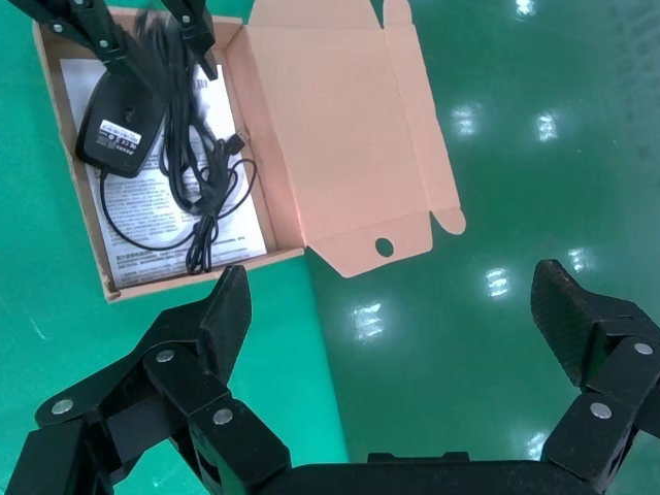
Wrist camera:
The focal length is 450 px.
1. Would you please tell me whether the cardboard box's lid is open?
Yes, the lid is open.
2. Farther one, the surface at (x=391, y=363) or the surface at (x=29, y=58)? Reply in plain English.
Between the surface at (x=391, y=363) and the surface at (x=29, y=58), the one lying at greater depth is the surface at (x=391, y=363).
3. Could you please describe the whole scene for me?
An open cardboard box holding a printed sheet, a black mouse and a bundled black cable sits on a bright green surface, beside a shiny darker green floor. Black gripper jaws reach in from the bottom of the view, and another black gripper reaches into the box from the top.
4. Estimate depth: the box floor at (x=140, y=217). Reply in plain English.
From the viewpoint of this photo, the box floor at (x=140, y=217) is 42.9 cm away.
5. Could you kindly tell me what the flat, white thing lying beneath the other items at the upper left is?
A printed sheet of paper.
